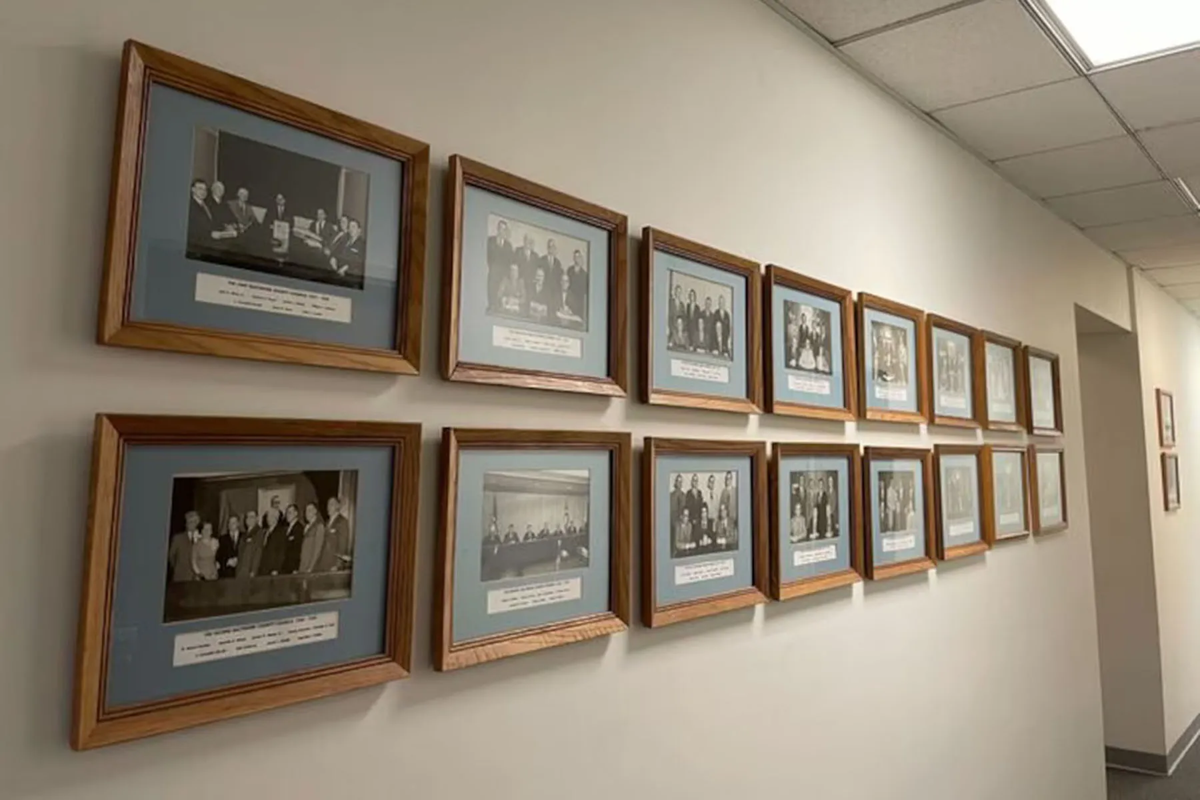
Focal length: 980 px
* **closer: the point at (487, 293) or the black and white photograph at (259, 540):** the black and white photograph at (259, 540)
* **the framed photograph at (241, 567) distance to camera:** 1.31 m
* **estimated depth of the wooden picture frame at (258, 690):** 1.30 m
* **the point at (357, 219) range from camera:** 1.46 m
